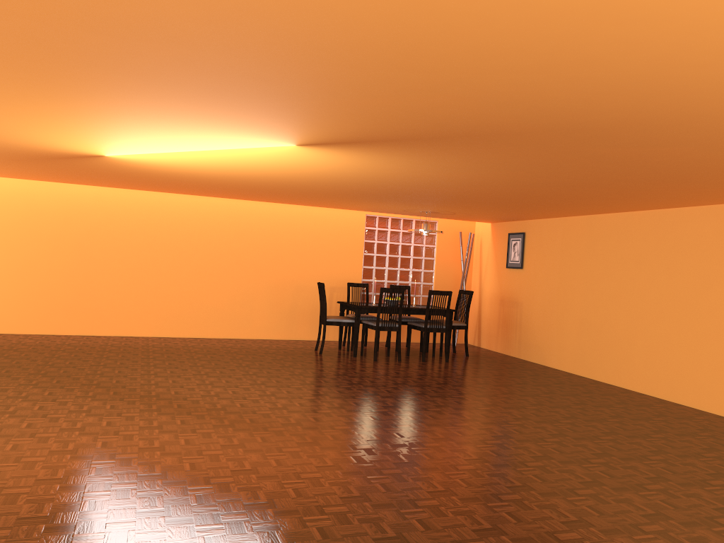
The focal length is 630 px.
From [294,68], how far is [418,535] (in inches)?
71.3

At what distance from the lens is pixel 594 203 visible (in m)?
5.68

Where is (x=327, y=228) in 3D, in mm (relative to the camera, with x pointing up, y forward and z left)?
(564, 8265, 461)

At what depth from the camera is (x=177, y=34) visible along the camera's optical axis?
1982 millimetres

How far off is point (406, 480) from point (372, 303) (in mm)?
4527

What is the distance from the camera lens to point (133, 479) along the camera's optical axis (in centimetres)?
281

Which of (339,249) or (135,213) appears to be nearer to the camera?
(135,213)

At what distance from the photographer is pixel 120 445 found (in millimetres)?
3289

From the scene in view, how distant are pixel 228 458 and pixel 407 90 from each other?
201cm

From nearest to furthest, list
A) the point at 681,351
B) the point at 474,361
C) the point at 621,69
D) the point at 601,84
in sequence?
the point at 621,69, the point at 601,84, the point at 681,351, the point at 474,361

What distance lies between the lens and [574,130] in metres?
2.92

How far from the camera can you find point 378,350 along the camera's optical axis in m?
7.59

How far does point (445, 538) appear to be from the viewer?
7.89ft

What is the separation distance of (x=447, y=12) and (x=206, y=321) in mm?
6613

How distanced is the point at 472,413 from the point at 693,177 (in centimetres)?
216

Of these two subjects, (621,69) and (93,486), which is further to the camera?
(93,486)

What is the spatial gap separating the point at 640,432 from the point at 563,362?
2654mm

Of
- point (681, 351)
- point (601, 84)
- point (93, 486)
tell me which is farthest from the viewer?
point (681, 351)

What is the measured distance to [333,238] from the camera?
27.2 feet

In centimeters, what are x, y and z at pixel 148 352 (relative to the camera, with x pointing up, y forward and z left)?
(-83, 640, 218)

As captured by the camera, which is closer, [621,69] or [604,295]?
[621,69]

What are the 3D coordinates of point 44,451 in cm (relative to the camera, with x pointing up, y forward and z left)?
(-90, 312, 158)

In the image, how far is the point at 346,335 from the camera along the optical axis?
783cm
